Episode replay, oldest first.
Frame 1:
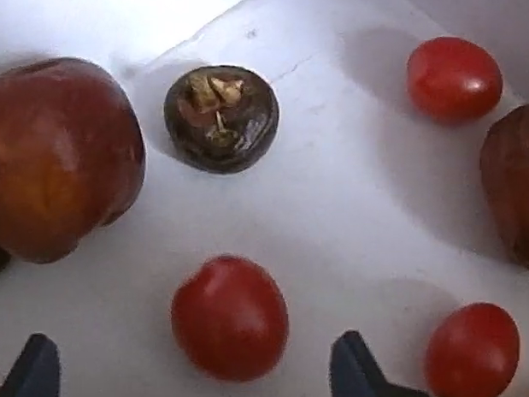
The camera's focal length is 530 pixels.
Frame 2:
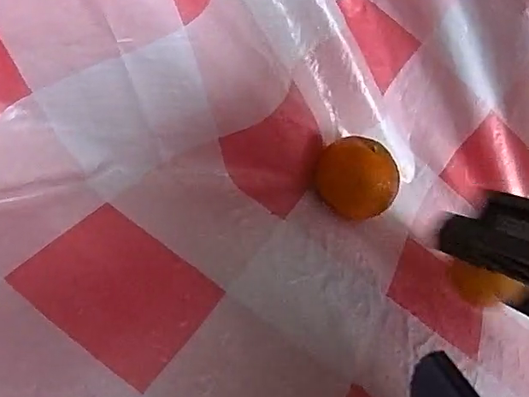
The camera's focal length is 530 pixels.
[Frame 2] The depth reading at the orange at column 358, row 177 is 23.2cm.
